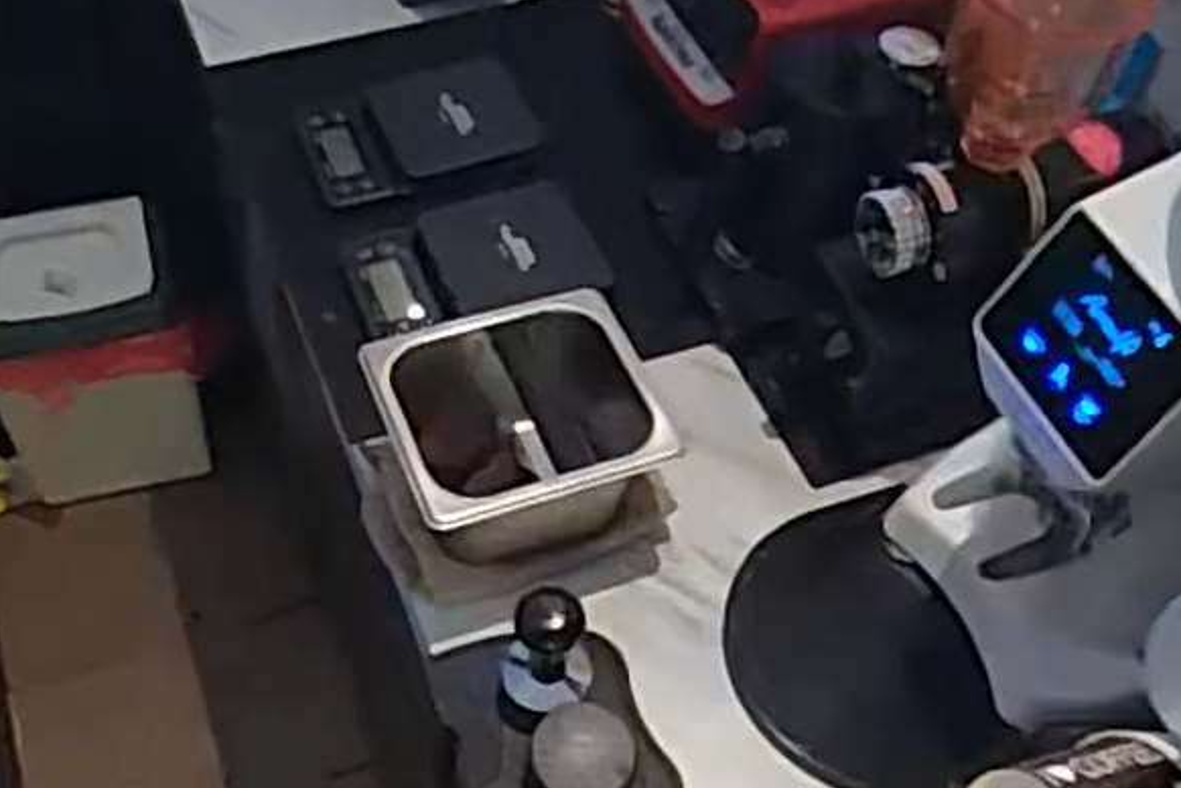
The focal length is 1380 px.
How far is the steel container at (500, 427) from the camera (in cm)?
94.0
